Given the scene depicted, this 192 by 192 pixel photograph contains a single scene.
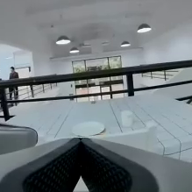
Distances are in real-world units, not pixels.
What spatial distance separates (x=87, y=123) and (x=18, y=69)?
4956 millimetres

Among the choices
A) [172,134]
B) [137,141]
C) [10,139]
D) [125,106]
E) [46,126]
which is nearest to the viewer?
[10,139]

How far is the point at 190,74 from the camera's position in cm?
254.1

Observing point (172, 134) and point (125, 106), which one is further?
point (125, 106)

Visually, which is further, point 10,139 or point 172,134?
point 172,134

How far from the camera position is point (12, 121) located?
2.532 feet

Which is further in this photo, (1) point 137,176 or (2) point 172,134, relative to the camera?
(2) point 172,134

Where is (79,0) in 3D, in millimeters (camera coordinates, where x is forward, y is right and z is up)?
(3298, -454, 2845)

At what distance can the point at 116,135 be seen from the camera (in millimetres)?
386

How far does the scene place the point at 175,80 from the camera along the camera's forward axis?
2604 mm

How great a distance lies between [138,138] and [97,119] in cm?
38.9

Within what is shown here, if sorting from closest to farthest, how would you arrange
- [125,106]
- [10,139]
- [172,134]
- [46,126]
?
[10,139] < [172,134] < [46,126] < [125,106]

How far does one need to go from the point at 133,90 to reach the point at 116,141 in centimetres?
100.7

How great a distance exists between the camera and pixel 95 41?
476.6cm

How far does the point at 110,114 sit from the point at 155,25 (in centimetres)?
483.9

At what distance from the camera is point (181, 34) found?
3.801 meters

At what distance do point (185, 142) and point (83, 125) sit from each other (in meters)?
0.453

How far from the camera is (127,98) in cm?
114.8

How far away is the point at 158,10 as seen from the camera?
387.8 cm

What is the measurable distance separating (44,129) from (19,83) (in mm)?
818

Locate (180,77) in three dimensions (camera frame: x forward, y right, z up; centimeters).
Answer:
(258.9, 179.1, 33.5)

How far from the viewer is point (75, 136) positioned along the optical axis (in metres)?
0.580

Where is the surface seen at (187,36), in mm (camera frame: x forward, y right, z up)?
(3644, 3038, 1811)
